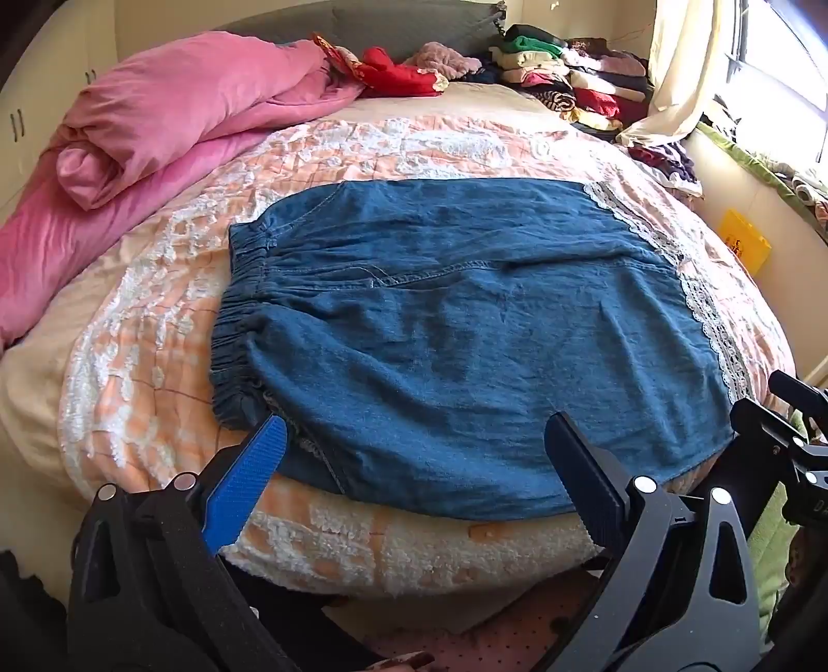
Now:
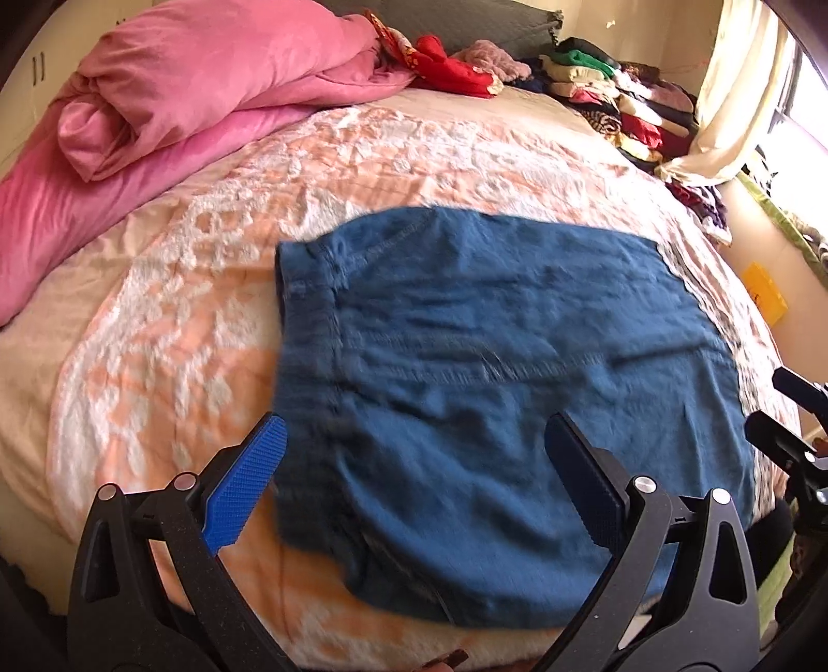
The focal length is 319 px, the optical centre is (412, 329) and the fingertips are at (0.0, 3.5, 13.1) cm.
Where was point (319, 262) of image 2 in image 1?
[256, 233]
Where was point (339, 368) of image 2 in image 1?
[260, 290]
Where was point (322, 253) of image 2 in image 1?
[259, 227]
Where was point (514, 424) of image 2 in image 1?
[394, 316]
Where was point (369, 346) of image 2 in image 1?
[284, 275]
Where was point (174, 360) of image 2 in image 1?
[157, 313]
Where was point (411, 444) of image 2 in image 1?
[300, 326]
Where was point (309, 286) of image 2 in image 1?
[249, 249]
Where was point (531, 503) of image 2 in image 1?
[414, 379]
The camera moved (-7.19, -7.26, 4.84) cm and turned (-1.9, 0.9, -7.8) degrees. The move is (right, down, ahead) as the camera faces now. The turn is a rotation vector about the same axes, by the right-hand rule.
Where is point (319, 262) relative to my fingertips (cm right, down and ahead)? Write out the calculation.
Same point in image 1: (256, 233)
Lens distortion: too large to triangulate
Depth by eye ≈ 21.3 cm
Right of the camera ≈ -6.5 cm
Down from the camera ≈ -4.7 cm
From the fingertips = (right, down, depth) − fingertips = (-6.5, -4.7, 21.3) − (0.0, 3.5, 13.1) = (-6.5, -8.2, 8.2) cm
Is that point where the fingertips would close? no
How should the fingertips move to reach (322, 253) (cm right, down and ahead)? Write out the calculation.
Same point in image 1: (259, 227)
Lens distortion: too large to triangulate
Depth by eye ≈ 21.6 cm
Right of the camera ≈ -6.4 cm
Down from the camera ≈ -5.5 cm
From the fingertips = (right, down, depth) − fingertips = (-6.4, -5.5, 21.6) − (0.0, 3.5, 13.1) = (-6.4, -9.0, 8.5) cm
Is that point where the fingertips would close? no
